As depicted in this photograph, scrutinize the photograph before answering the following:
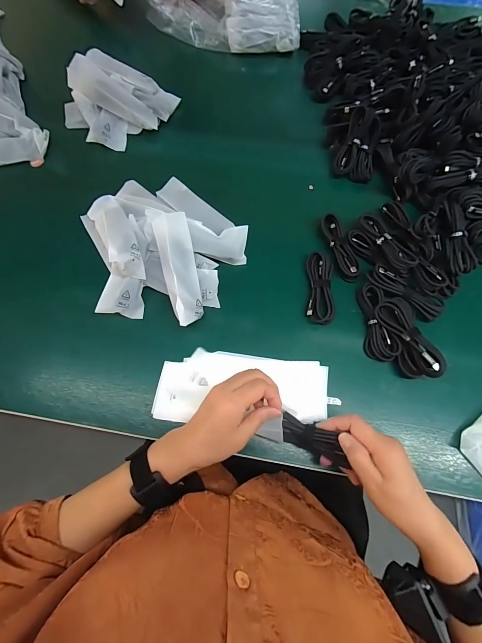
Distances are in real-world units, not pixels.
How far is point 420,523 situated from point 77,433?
5.645ft

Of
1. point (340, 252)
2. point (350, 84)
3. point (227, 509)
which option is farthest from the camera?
point (350, 84)

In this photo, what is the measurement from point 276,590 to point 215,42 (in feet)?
2.926

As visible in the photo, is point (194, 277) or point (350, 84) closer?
point (194, 277)

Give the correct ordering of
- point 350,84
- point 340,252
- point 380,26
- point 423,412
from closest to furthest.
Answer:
point 423,412
point 340,252
point 350,84
point 380,26

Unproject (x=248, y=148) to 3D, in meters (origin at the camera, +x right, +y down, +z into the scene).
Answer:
(0.018, -0.443, 0.764)

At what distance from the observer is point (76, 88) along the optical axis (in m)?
0.503

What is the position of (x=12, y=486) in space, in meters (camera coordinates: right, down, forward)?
(-1.084, 0.783, 1.415)

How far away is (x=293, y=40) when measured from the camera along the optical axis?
0.610 meters

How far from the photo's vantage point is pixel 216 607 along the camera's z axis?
19.3 cm

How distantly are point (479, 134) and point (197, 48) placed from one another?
574mm

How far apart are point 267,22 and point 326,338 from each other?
0.648 metres

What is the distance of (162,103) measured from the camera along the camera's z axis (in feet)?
1.799

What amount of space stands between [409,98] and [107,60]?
0.566m

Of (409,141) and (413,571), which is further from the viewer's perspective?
(409,141)

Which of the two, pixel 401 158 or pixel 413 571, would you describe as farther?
pixel 401 158

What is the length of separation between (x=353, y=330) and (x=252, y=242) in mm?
515

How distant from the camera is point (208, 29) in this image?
24.71 inches

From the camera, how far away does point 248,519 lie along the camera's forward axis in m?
0.261

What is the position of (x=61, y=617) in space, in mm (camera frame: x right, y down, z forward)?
(-118, 195, 197)

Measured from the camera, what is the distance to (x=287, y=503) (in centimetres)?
37.3

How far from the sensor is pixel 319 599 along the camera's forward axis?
0.217 m

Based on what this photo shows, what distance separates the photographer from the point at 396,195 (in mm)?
497
